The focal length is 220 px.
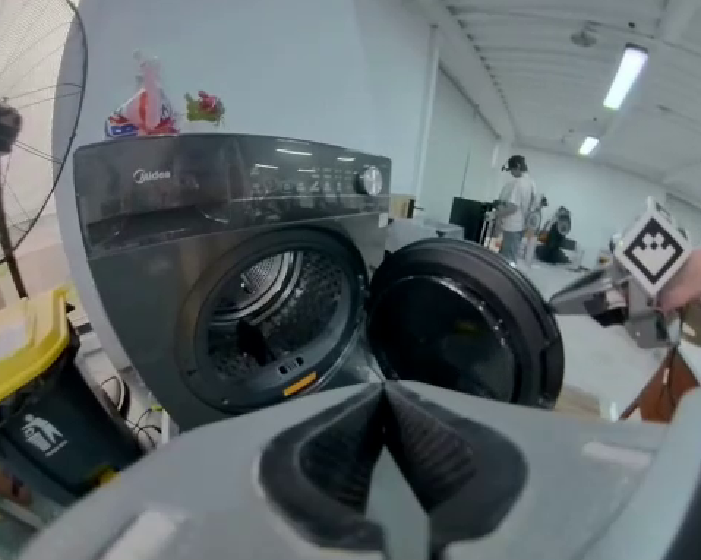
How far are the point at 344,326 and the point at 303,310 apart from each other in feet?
0.41

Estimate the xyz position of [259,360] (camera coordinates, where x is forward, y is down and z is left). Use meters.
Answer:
(0.525, 0.202, 0.230)

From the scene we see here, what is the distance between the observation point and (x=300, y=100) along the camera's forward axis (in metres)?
0.91

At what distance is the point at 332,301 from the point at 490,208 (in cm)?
259.8

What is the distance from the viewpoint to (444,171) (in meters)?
2.40

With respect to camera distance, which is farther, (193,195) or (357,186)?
(357,186)

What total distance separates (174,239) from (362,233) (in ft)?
1.19

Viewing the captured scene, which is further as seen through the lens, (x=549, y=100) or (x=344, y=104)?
(x=549, y=100)

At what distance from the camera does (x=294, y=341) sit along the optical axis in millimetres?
601

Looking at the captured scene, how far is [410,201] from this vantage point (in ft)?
5.88

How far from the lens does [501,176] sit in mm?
3967

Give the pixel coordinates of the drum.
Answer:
(267, 306)

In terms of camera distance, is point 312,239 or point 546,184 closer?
point 312,239

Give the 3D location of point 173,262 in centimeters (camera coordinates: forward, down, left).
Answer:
(26.1, -2.2, 24.1)

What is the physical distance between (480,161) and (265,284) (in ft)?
13.93

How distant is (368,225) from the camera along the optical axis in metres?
0.51

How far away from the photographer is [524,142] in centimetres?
376.1

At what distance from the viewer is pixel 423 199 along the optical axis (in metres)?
2.25
